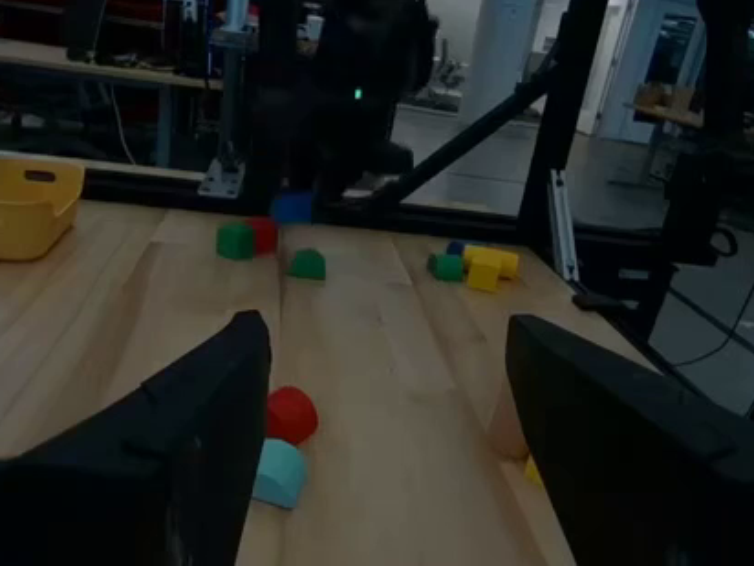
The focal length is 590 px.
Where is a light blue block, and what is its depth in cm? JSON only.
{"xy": [280, 475], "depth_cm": 31.5}
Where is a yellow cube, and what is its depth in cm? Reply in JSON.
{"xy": [484, 266], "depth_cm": 64.6}
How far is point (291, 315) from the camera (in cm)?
51.6
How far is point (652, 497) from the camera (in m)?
0.07
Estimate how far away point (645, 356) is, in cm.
53.9
